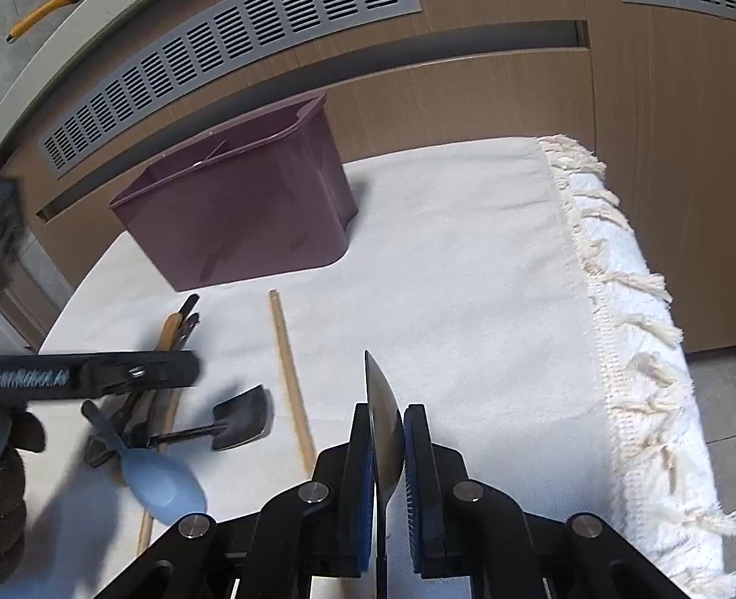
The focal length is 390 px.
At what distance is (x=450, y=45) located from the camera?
0.304m

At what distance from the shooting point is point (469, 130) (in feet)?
1.162

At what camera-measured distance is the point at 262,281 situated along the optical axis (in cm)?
29.3

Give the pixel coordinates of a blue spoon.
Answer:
[165, 484]

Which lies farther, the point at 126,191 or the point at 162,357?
the point at 126,191

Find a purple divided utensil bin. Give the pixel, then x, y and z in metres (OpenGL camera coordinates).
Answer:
(240, 216), at (-0.088, 0.058, -0.255)

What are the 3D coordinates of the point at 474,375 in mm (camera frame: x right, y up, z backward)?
(50, -36, -175)

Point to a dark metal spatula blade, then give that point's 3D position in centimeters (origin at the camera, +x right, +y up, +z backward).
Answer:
(382, 412), at (0.4, -3.5, -11.6)

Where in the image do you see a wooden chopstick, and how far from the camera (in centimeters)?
(291, 387), 20.8 centimeters

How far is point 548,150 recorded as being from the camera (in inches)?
11.90

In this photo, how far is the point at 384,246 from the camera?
0.274 meters

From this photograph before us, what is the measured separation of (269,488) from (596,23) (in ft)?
1.434

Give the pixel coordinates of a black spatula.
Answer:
(240,412)

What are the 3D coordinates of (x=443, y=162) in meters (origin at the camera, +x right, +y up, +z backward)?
(0.069, 0.127, -0.341)

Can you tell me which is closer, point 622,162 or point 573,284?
point 573,284

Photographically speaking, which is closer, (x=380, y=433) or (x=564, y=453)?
(x=380, y=433)

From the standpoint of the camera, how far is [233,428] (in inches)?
7.80

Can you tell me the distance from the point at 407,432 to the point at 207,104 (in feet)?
1.368

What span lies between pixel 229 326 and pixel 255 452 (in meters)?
0.108

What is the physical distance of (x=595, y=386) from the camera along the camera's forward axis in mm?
146

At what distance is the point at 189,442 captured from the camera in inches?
7.93

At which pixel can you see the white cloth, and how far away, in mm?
[486, 279], 216 mm

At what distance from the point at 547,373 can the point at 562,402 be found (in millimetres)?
16
